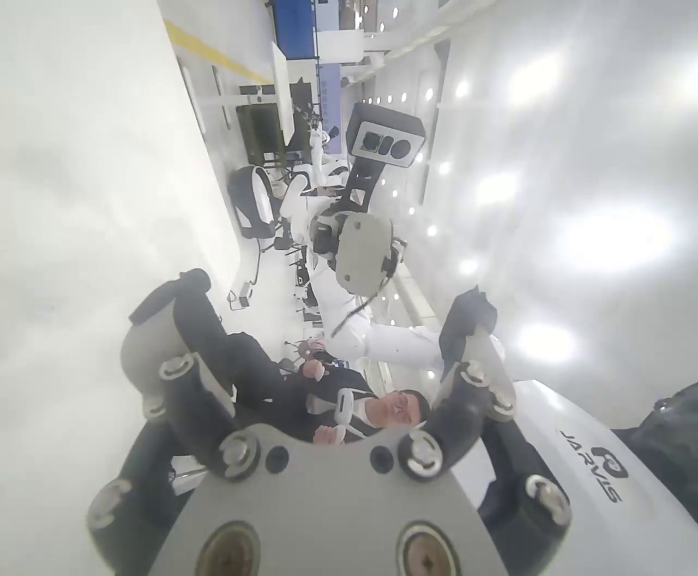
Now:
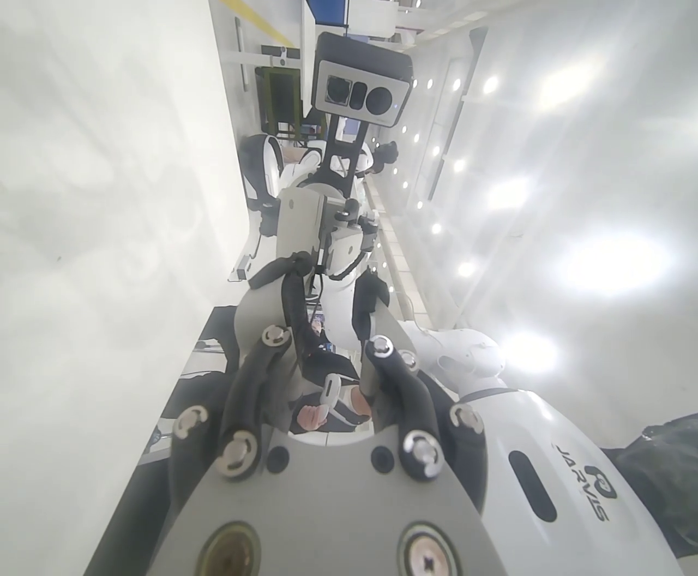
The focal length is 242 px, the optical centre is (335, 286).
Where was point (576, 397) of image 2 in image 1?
[603, 382]
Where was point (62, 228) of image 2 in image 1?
[64, 283]
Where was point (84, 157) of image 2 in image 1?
[80, 219]
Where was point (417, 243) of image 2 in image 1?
[415, 247]
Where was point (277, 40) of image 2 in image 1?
[253, 79]
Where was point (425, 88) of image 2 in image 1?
[400, 101]
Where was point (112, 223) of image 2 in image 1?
[109, 273]
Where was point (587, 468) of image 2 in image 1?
[594, 449]
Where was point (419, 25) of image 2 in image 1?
[385, 47]
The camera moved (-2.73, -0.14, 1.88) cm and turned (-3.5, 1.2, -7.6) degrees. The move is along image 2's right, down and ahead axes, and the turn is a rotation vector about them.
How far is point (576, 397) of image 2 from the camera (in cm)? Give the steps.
Same point in image 1: (603, 382)
Lens distortion: small
With the camera's turn undone = (603, 382) rotated by (3.5, -1.2, 7.6) degrees = (572, 396)
Disparity in x = 572 - 576 = -4 px, too small to triangulate
Estimated depth: about 335.2 cm
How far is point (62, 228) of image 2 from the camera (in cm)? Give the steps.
Same point in image 1: (64, 283)
Lens distortion: small
With the camera's turn undone = (64, 283) rotated by (3.5, -1.2, 7.6) degrees = (54, 231)
Disparity in x = 54 - 62 = -8 px, too small to triangulate
Estimated depth: about 19.1 cm
